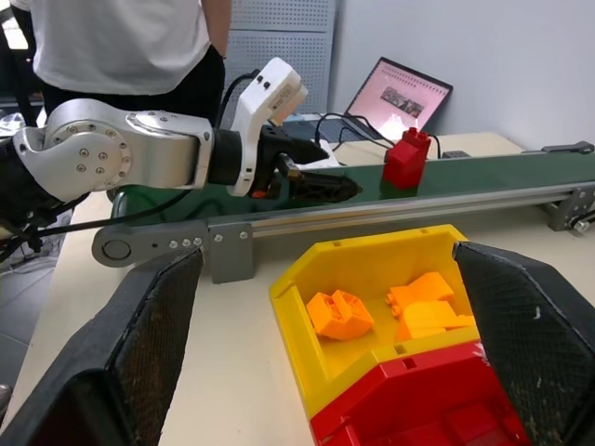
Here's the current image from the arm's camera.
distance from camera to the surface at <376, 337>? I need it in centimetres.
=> about 31.7 cm
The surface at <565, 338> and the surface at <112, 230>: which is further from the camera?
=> the surface at <112, 230>
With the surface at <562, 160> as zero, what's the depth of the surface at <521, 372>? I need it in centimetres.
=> about -42.9 cm
